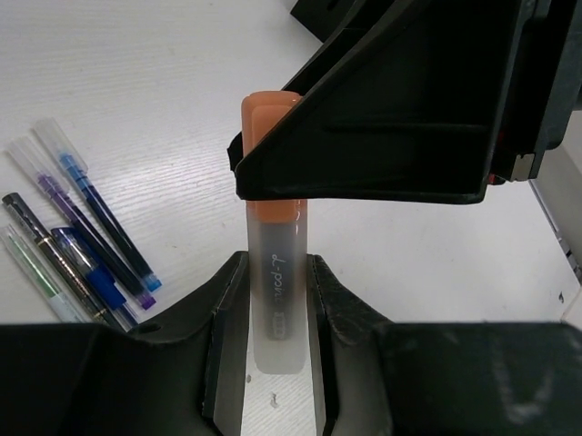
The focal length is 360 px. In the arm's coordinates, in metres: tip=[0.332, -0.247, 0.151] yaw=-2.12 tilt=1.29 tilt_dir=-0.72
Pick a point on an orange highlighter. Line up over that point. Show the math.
Orange highlighter: pixel (271, 218)
Where the gripper would land: (279, 261)
Offset right in the picture ≈ -0.014 m
Offset up in the picture ≈ 0.010 m
Picture right, in the arm's axes = (cos(yaw), sin(yaw)) = (cos(-2.12), sin(-2.12)) = (-0.522, -0.853)
Picture up, in the arm's axes = (-sin(yaw), cos(yaw)) = (0.853, -0.522)
Move = offset right × picture right + offset up × picture up = -0.014 × (-0.522, -0.853) + 0.010 × (0.853, -0.522) = (0.016, 0.007) m
New position = tip + move = (0.332, -0.247) + (0.016, 0.007) = (0.348, -0.240) m
Distance to move = √(0.016² + 0.007²) = 0.017 m
Lined up already (within 0.02 m)? 0.017 < 0.02, so yes
